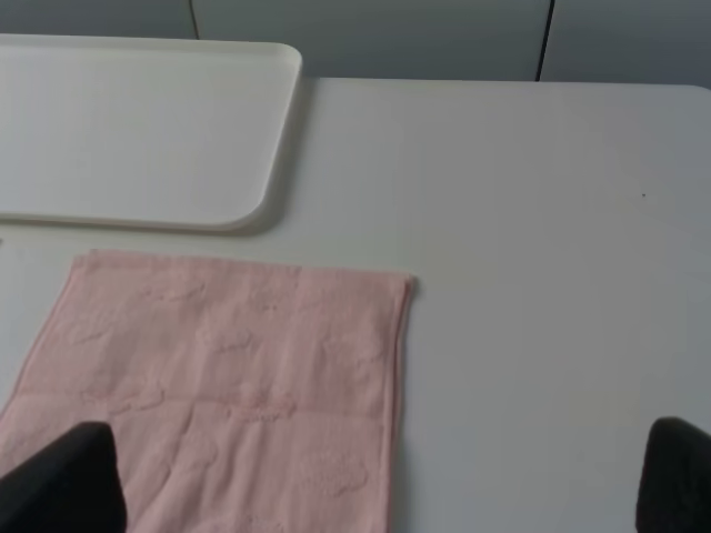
<question>Where along the depth axis is the pink towel @ [240, 378], counting from the camera?</question>
<answer>42.4 cm</answer>
<question>Give me the side offset to the pink towel @ [240, 378], measured from the fingertips.</question>
<answer>6.9 cm left</answer>
